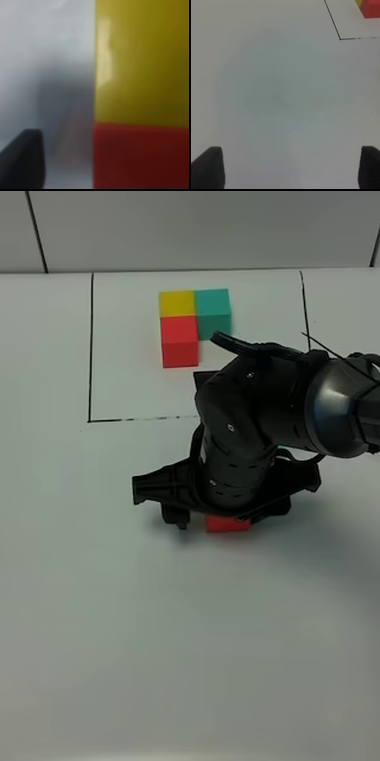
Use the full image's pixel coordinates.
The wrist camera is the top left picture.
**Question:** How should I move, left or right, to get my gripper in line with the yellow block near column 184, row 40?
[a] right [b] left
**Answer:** a

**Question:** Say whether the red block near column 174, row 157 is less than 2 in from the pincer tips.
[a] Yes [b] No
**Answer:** a

